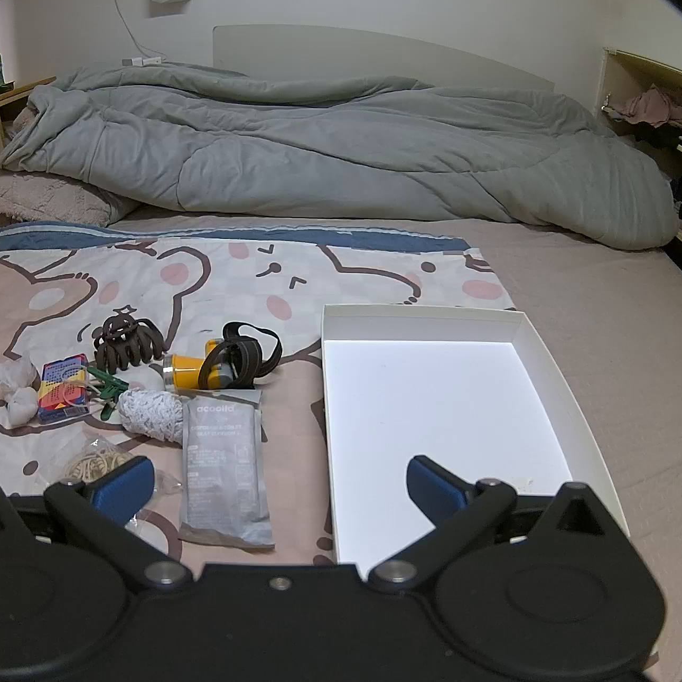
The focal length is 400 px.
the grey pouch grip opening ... 65mm
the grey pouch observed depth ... 296mm
